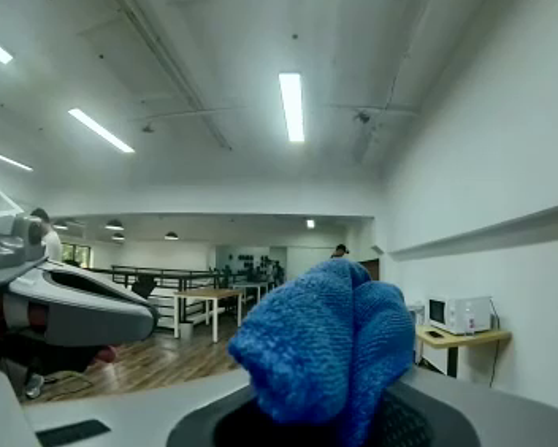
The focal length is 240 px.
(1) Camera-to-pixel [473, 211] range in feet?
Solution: About 4.6 ft
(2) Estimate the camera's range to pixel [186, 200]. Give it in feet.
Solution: About 14.0 ft
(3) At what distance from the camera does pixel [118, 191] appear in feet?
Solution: About 14.7 ft
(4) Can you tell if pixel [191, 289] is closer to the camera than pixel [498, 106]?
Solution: No
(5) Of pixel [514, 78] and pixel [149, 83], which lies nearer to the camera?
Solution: Pixel [514, 78]
